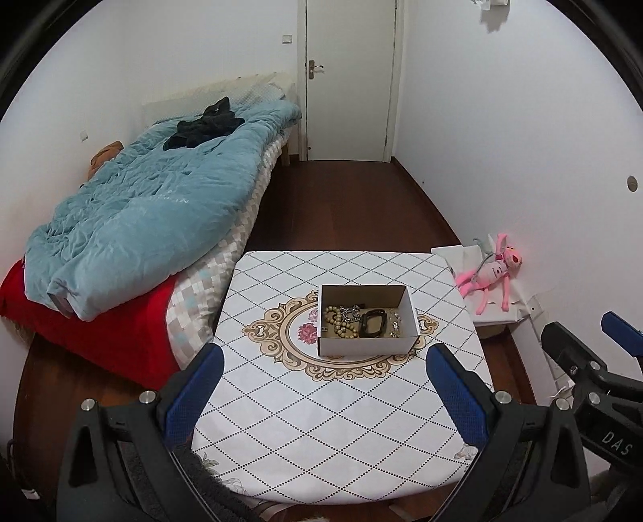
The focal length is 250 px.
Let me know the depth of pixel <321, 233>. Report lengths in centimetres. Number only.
143.5
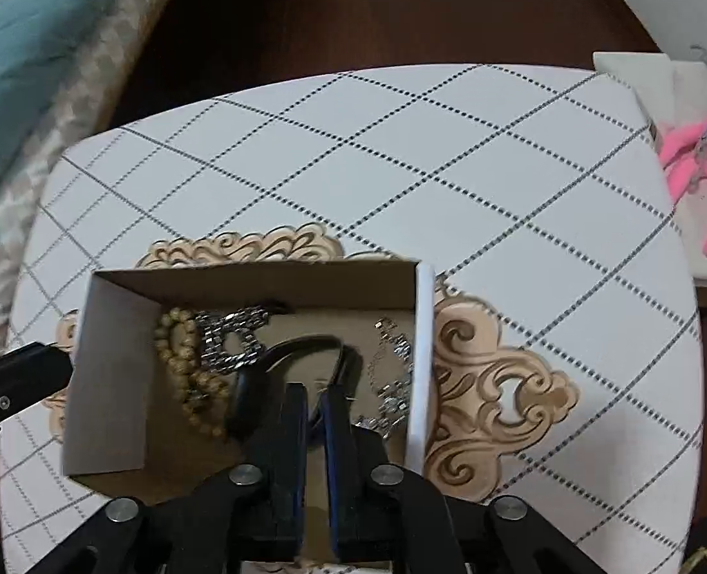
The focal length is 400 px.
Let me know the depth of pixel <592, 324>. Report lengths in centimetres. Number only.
19.1
